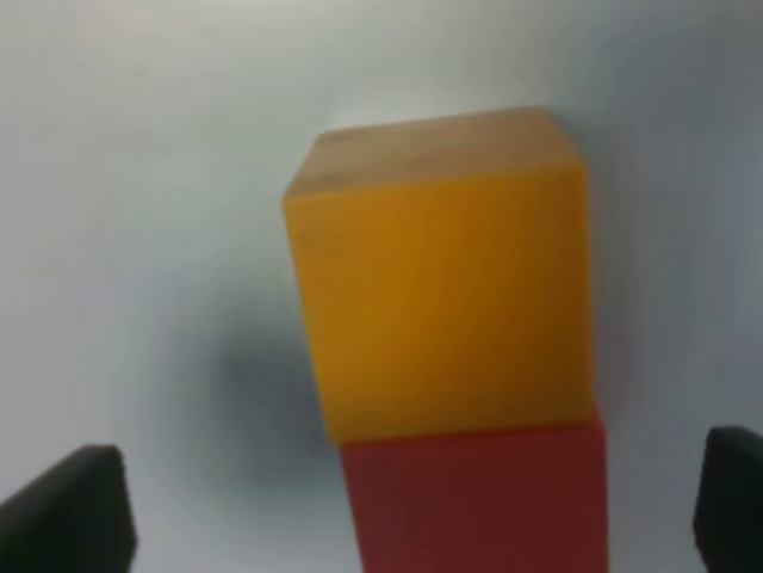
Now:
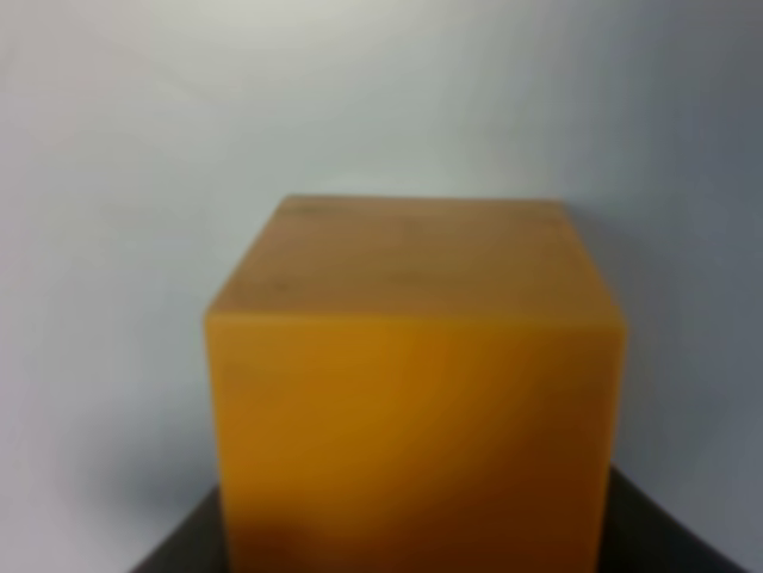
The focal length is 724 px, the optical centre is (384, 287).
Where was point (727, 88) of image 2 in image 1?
[622, 59]
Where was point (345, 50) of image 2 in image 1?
[330, 20]
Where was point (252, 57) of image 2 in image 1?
[257, 23]
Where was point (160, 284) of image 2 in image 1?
[174, 209]
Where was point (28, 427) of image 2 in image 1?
[54, 332]
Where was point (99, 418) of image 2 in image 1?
[117, 324]
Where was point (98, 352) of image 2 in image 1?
[119, 266]
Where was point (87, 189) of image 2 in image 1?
[118, 127]
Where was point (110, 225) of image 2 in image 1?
[135, 157]
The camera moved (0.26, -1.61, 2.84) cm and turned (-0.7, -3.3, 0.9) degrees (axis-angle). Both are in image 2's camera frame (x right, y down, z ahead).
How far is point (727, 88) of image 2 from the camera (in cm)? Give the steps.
Same point in image 1: (622, 59)
Lens distortion: small
Corrected for the turn = (622, 59) rotated by (0.7, 3.3, -0.9) degrees = (666, 40)
Disparity in x = 666 - 727 = -61 px
Pixels from centre = 666 - 384 = 282 px
Depth = (focal length * move right - pixels from centre * move ahead) / disparity = (724 * 0.26 - 282 * 2.84) / (-61) = (188.24 - 800.88) / (-61) = -612.64 / (-61) = 10.0 cm
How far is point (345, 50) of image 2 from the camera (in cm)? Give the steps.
Same point in image 1: (330, 20)
Lens distortion: small
Corrected for the turn = (330, 20) rotated by (0.7, 3.3, -0.9) degrees = (367, 11)
Disparity in y = 11 - 50 = -39 px
Pixels from centre = 11 - 287 = -276 px
Depth = (focal length * move down - pixels from centre * move ahead) / disparity = (724 * (-1.61) - (-276) * 2.84) / (-39) = (-1165.64 - (-783.84)) / (-39) = -381.8 / (-39) = 9.8 cm
